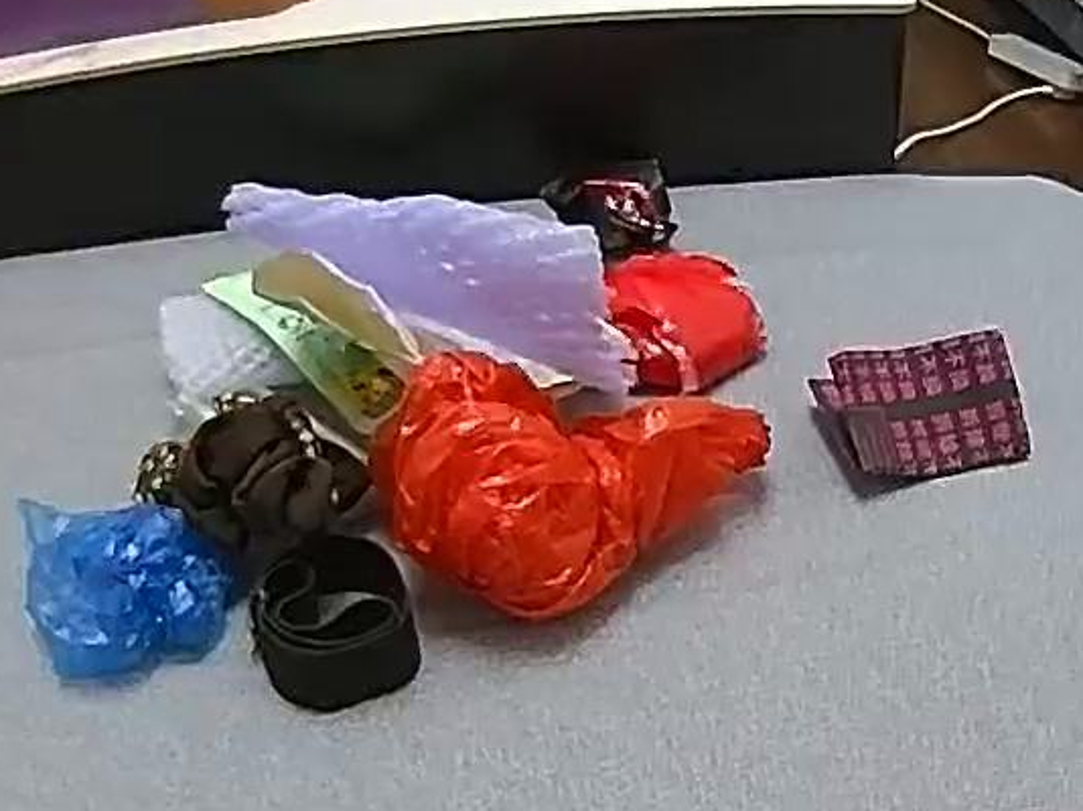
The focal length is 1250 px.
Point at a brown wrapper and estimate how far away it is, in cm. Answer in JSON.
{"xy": [254, 469], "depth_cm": 38.8}
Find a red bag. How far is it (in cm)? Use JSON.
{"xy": [690, 321], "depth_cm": 49.4}
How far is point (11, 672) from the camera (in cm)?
38.4
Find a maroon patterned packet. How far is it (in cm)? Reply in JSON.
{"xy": [933, 412], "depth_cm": 46.0}
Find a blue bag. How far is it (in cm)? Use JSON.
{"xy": [112, 591], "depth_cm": 37.5}
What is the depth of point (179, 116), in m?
0.553
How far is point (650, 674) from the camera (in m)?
0.388
